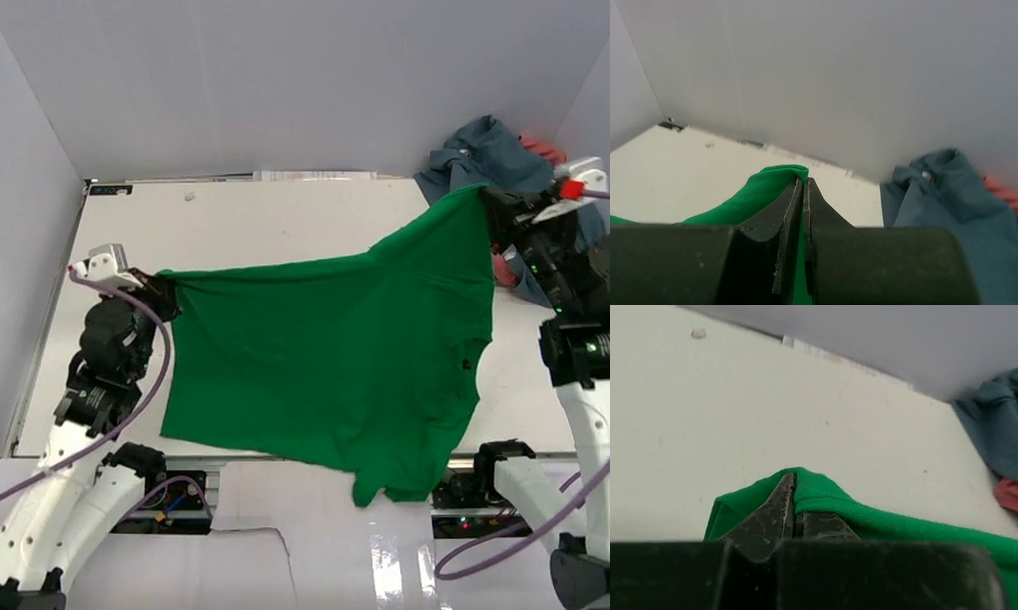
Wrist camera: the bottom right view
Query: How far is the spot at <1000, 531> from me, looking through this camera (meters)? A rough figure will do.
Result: ~0.65 meters
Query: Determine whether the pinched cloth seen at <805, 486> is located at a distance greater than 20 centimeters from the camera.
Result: No
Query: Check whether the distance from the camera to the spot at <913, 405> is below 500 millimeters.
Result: No
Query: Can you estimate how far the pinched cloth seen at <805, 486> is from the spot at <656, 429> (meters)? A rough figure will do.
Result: ~0.39 meters
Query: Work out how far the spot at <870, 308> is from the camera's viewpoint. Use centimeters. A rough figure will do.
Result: ~66 centimeters
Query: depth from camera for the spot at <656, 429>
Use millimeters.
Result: ~460 millimeters
